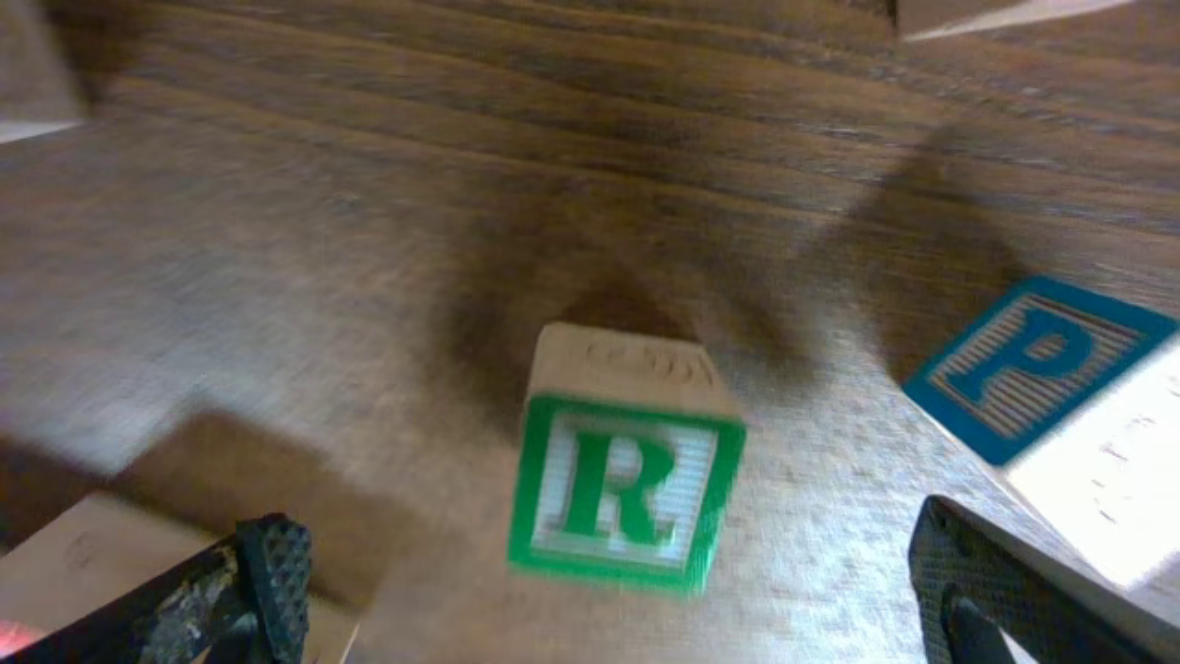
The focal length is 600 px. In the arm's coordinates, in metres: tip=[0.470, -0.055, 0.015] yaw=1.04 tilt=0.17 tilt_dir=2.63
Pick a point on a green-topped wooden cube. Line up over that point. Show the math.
Green-topped wooden cube: at (633, 417)
Where the gripper would land: (585, 545)
Offset right in the image ~ 0.006 m
Offset up in the image ~ 0.027 m
Image right, in the arm's axes = (cos(yaw), sin(yaw)) = (cos(1.04), sin(1.04)) = (0.506, 0.862)
Image up, in the arm's axes = (-sin(yaw), cos(yaw)) = (-0.862, 0.506)
Move = offset right * image right + offset up * image up = 0.006 * (0.506, 0.862) + 0.027 * (-0.862, 0.506) = (-0.020, 0.019) m
Goal = tip + move = (0.470, -0.055) + (-0.020, 0.019) = (0.450, -0.036) m
Length of the move = sqrt((-0.020)**2 + 0.019**2) = 0.028 m
Lined up already (within 0.02 m)? 0.028 >= 0.02, so no
